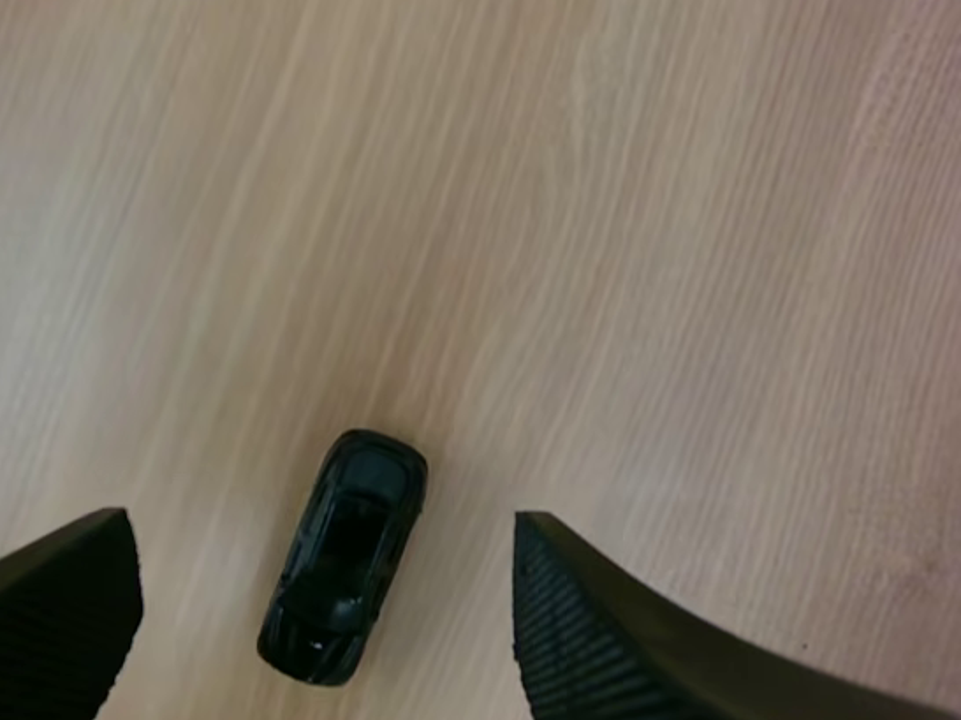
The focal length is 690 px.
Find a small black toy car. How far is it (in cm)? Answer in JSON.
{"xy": [368, 497], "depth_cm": 17.1}
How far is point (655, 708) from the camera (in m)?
0.07
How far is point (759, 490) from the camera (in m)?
0.19
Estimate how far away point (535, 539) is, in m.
0.11
